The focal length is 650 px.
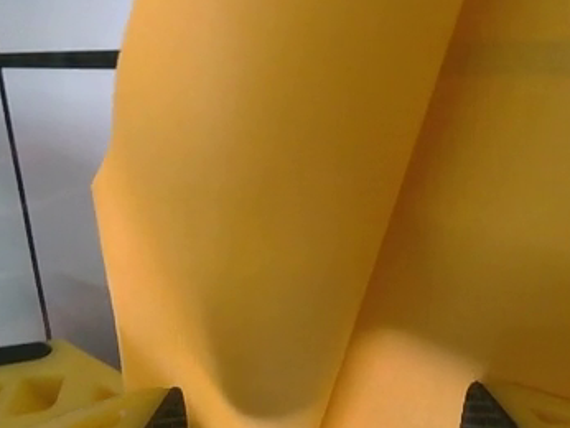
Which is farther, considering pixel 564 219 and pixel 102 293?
pixel 102 293

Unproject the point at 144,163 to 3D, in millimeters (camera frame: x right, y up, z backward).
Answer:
(-20, 7, -94)

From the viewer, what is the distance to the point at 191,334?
0.328 ft

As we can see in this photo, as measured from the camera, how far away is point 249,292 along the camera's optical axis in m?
0.09

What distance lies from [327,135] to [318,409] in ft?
0.16

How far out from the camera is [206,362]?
0.330 ft

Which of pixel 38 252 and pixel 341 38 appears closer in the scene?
pixel 341 38

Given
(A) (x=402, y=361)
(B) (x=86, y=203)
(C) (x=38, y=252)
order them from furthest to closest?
(C) (x=38, y=252) > (B) (x=86, y=203) > (A) (x=402, y=361)

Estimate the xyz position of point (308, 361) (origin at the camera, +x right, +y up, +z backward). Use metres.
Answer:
(0.004, -0.022, -0.097)

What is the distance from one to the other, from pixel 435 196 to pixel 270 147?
0.080 ft

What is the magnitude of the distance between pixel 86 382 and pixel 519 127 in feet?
0.33

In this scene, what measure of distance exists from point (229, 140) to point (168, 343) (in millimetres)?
37

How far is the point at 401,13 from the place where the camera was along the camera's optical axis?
0.07m

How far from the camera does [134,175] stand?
96mm

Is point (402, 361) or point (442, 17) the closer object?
point (442, 17)

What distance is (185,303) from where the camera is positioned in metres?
0.10

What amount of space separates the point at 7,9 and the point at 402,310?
127 mm

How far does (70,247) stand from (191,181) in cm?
9.5

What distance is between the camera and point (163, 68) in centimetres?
8.9

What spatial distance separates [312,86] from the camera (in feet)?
0.25

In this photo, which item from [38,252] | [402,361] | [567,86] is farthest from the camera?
[38,252]

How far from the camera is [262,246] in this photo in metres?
0.09

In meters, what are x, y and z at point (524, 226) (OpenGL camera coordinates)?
(0.030, -0.002, -0.081)
